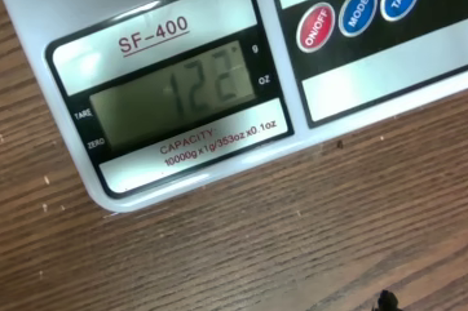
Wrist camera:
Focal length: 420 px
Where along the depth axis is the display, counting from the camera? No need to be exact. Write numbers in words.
fourteen centimetres

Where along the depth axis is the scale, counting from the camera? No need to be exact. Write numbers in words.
fourteen centimetres

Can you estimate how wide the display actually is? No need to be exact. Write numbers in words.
two centimetres

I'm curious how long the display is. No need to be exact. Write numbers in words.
five centimetres

